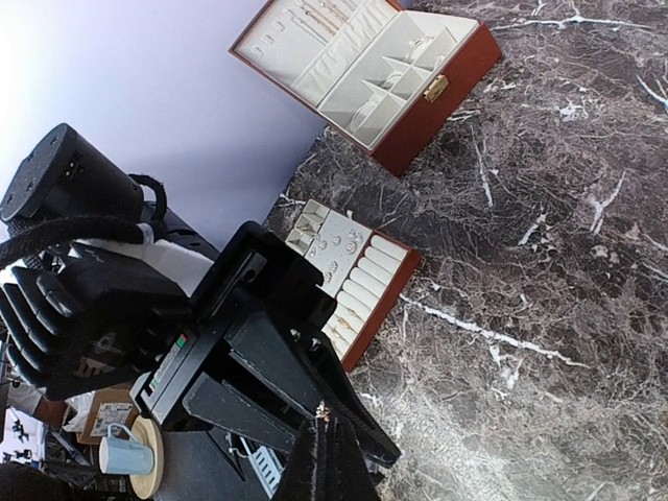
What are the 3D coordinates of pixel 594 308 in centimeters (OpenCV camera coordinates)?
(22.3, 4.7, 23.5)

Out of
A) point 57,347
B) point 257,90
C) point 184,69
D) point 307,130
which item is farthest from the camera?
point 307,130

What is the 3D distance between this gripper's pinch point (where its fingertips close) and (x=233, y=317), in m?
0.057

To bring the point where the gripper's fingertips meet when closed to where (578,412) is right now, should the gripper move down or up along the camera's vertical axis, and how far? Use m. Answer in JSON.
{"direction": "down", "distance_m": 0.076}

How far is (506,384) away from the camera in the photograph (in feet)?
0.878

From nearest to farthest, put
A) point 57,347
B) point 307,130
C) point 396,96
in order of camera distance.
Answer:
1. point 57,347
2. point 396,96
3. point 307,130

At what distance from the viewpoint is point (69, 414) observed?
645mm

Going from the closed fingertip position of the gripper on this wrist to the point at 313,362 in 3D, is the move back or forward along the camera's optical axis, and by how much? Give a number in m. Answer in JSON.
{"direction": "forward", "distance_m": 0.066}

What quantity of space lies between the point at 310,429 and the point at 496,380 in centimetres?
25.6

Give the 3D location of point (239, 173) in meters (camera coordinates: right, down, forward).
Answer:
(-0.153, -0.140, 0.624)

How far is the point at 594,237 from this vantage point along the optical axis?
0.252 metres

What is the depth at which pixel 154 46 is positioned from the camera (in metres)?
0.456

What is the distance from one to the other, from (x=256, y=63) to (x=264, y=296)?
45.6 centimetres

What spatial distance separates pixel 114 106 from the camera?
0.468 metres

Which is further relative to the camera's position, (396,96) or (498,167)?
(396,96)

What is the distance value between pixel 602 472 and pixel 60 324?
13.12 inches

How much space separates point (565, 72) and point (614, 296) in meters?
0.261

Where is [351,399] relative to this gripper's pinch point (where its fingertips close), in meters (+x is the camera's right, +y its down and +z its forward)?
(0.011, 0.011, 0.049)

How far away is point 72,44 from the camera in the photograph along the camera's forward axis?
38.7cm

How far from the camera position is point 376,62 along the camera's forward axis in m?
0.506

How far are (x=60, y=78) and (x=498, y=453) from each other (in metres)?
0.723

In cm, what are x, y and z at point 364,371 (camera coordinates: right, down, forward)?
(4.5, 13.2, 37.8)

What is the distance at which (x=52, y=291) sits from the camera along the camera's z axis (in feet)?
0.198

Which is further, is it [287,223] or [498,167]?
[287,223]

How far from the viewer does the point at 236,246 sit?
144mm

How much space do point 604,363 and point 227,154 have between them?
60.6 cm
